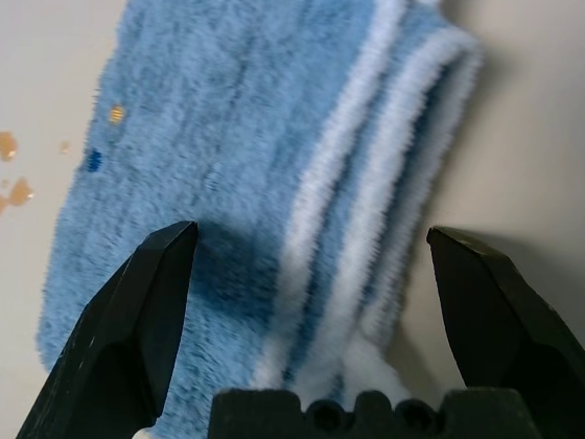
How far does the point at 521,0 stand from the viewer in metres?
0.111

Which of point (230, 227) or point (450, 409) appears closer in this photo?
point (450, 409)

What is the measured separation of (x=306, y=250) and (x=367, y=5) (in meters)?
0.071

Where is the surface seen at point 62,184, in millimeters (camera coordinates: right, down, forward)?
(-102, -15, 178)

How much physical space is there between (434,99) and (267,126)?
0.049m

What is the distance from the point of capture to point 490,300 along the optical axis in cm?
9.1

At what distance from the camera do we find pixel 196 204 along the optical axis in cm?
13.6

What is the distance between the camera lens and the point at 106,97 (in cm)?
15.8

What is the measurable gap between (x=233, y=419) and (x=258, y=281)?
6.4 centimetres

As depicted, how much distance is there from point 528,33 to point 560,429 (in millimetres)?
96

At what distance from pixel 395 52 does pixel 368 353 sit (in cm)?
8.4

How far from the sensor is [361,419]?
0.207 feet

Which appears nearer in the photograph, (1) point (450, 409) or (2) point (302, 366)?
(1) point (450, 409)

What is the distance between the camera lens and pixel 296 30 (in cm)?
12.8

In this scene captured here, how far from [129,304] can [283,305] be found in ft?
0.167

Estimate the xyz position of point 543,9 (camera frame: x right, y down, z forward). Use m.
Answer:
(0.067, -0.056, 0.109)

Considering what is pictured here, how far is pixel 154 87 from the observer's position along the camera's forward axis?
0.487 feet

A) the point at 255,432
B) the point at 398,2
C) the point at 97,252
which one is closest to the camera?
the point at 255,432

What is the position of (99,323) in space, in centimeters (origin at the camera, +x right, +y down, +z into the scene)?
(-3.7, 2.0, 7.9)

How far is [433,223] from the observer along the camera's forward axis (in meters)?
0.122

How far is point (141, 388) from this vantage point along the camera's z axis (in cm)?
8.5

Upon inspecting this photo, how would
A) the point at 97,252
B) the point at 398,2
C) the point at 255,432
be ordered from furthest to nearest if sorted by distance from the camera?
the point at 97,252 > the point at 398,2 > the point at 255,432

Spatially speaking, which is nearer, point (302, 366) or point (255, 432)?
point (255, 432)
